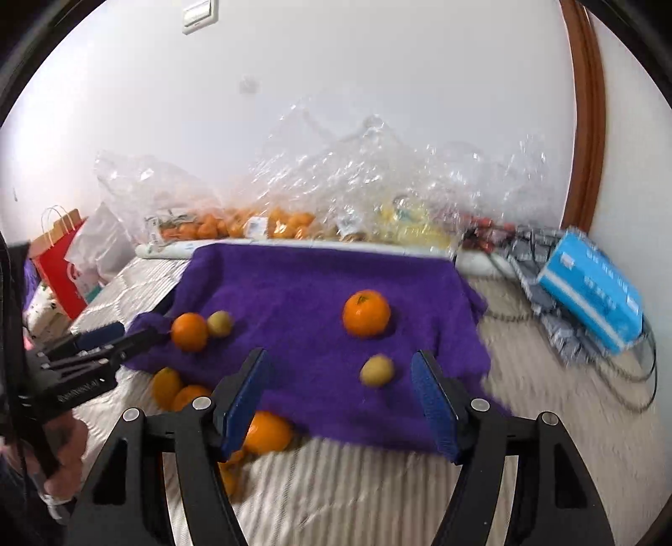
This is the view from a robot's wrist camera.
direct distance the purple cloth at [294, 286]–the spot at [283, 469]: 21.1 centimetres
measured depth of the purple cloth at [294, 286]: 31.4 centimetres
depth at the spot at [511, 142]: 35.2 centimetres
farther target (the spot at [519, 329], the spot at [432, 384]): the spot at [519, 329]
